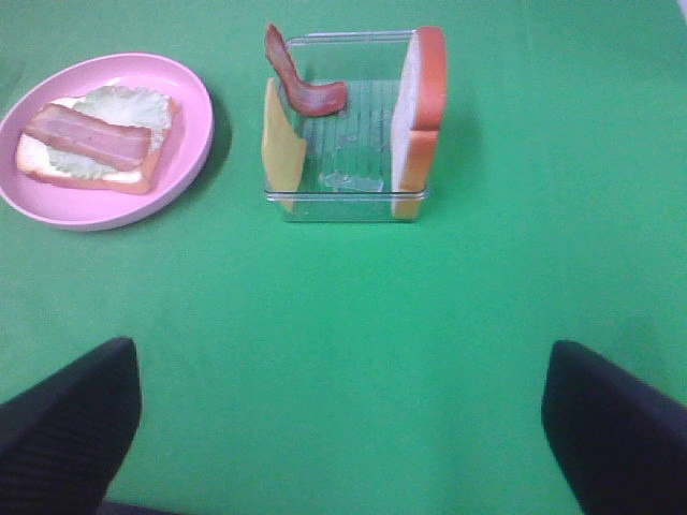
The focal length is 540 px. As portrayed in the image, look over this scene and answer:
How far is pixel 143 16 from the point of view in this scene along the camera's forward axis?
623 millimetres

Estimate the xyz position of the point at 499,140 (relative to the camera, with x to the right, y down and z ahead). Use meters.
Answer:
(0.141, -0.088, 0.486)

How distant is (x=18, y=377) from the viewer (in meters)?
0.424

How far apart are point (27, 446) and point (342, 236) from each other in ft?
1.247

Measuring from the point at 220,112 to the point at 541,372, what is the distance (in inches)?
14.84

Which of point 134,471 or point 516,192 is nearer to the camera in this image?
point 134,471

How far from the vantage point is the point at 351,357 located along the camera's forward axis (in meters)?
0.404

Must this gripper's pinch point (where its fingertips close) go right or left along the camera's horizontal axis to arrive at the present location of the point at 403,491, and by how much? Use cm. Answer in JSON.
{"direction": "right", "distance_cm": 3.9}

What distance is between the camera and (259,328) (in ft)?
1.388

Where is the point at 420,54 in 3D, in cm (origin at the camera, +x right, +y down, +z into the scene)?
(5.2, -12.4, 36.4)

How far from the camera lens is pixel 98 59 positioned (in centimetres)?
54.8

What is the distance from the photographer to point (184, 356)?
419mm

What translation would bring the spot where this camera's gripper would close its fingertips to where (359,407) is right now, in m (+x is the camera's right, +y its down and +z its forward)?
(0.011, 0.090, 0.266)

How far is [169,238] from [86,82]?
0.208 meters

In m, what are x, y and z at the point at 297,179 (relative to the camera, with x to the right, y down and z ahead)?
(-0.041, -0.052, 0.480)

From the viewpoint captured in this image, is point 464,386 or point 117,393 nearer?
point 117,393

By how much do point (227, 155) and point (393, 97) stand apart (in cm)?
17.0

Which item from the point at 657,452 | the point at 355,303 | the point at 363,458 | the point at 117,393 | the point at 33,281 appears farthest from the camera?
the point at 33,281

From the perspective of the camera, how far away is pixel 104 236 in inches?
18.90

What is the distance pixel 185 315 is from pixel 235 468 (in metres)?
0.125

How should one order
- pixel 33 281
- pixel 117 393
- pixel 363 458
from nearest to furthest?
1. pixel 117 393
2. pixel 363 458
3. pixel 33 281

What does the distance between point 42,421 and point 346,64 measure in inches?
20.14

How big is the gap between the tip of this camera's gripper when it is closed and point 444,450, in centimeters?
28.0

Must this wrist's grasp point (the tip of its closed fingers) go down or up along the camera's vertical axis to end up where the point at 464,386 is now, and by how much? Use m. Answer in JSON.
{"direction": "down", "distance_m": 0.075}

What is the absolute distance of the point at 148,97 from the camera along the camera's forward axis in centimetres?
51.3

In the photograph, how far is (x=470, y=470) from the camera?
36.0 centimetres
